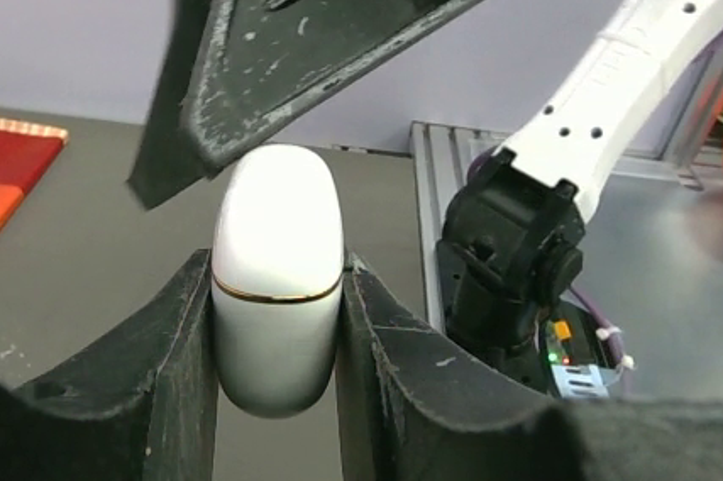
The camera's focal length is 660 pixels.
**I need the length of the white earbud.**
5.0 centimetres or so.

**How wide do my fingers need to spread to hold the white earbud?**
About 2.1 centimetres.

